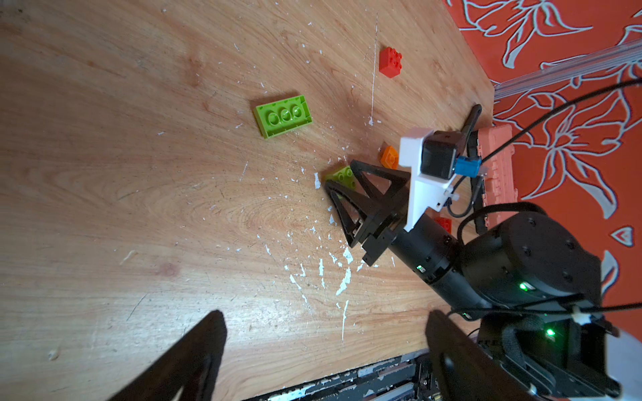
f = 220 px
Q: In this picture, how far from the camera is point column 124, row 355?
1: 38.3 cm
2: 17.4 cm
3: 7.9 cm
4: 84.2 cm
A: 2
Q: Tell me how far into the scene point column 60, row 183 sits, measured from the camera.
1: 15.5 cm
2: 9.4 cm
A: 1
Q: Estimate depth: point column 304, row 21.
1: 54.5 cm
2: 204.1 cm
3: 28.2 cm
4: 105.5 cm
A: 3
Q: Which of these is closer to the viewer: point column 132, row 280 or point column 421, row 242?
1: point column 421, row 242
2: point column 132, row 280
A: 2
Q: Range to point column 278, row 229?
1: 37.0 cm
2: 25.5 cm
A: 2
Q: Guess how far point column 100, row 255 is from the lens.
1: 9.4 cm
2: 29.5 cm
3: 16.7 cm
A: 3
